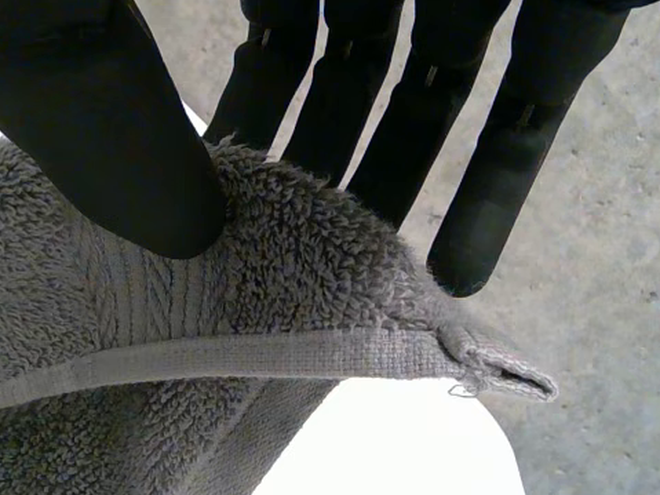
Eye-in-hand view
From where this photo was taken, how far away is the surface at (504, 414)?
Around 634 millimetres.
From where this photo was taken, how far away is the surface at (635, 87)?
Around 541 millimetres.
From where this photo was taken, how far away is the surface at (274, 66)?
Around 132 millimetres.
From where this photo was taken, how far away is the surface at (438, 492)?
Around 376 millimetres.
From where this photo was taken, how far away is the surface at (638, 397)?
Around 604 millimetres.
